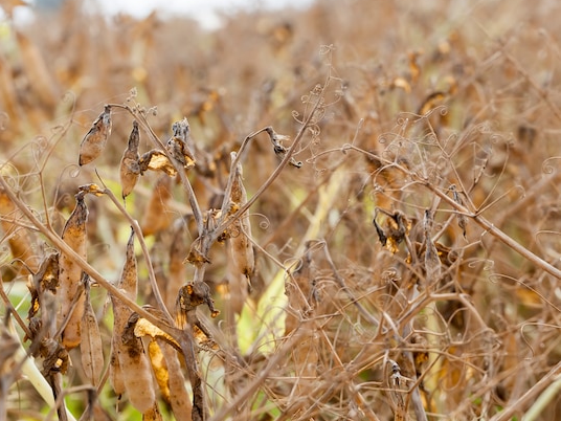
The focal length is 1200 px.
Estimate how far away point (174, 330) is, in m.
0.476
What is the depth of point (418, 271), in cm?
52.6
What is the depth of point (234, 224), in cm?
49.7
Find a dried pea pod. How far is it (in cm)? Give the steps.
Pixel: (72, 273)
Endpoints: (68, 349), (81, 192)
Apparent span = sqrt((81 - 68)^2 + (349 - 192)^2) = 158 px
Real span: about 6.6 cm
Distance from the camera = focal length * real span / apparent span = 1200 * 6.6 / 158 = 50.1 cm
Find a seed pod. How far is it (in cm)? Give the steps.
Pixel: (121, 318)
Endpoints: (115, 392), (132, 228)
Apparent span = sqrt((132 - 115)^2 + (392 - 228)^2) = 165 px
Real span: about 6.7 cm
Distance from the camera = focal length * real span / apparent span = 1200 * 6.7 / 165 = 48.7 cm
